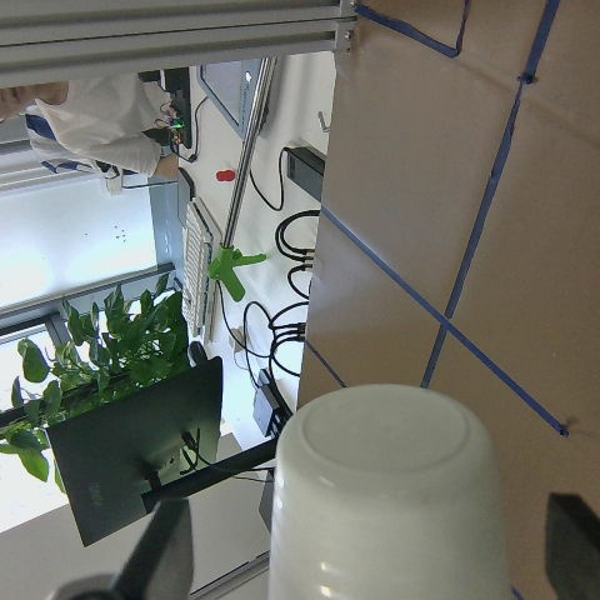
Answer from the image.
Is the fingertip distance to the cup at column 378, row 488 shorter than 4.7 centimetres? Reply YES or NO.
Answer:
YES
